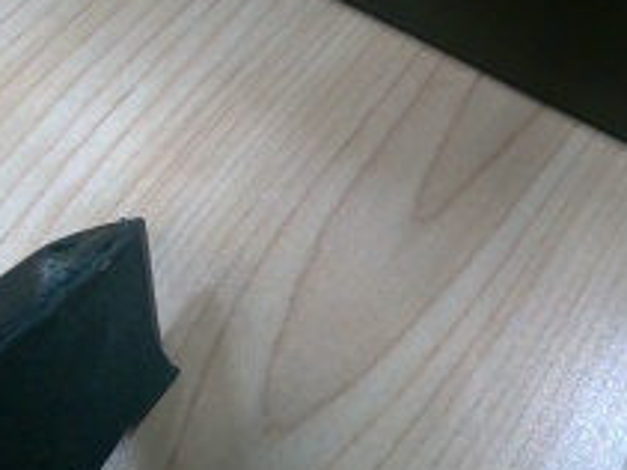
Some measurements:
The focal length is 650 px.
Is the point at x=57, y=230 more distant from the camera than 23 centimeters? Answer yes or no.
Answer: no
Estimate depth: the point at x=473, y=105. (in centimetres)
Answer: ~11.1 centimeters
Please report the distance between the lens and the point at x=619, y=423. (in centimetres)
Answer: ~8.6 centimeters
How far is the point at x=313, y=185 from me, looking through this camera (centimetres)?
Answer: ~10.9 centimeters
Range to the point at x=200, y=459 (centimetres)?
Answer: ~9.3 centimeters
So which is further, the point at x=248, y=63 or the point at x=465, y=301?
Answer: the point at x=248, y=63
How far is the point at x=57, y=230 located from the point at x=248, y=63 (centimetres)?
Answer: ~4.3 centimeters
